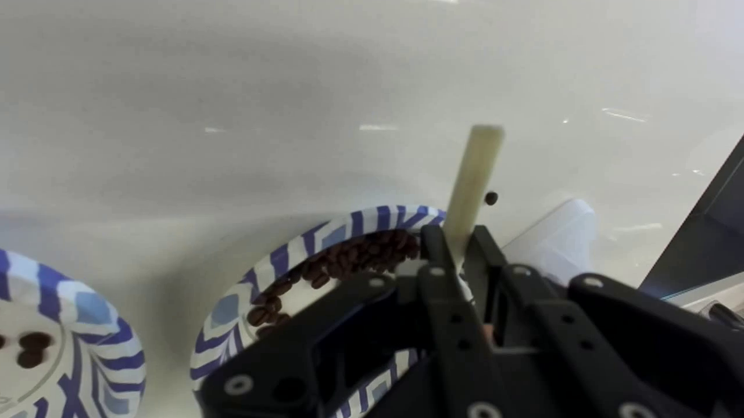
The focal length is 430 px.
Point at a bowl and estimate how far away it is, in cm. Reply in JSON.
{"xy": [280, 261], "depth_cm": 15.8}
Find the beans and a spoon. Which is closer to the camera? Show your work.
Beans: pixel (352, 255), depth: about 21.3 cm
Spoon: pixel (474, 175), depth: about 14.9 cm
Compare the depths: 14.9 < 21.3
Closer: spoon
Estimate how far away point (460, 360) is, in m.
0.08
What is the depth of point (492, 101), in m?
0.21
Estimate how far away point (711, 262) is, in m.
0.71
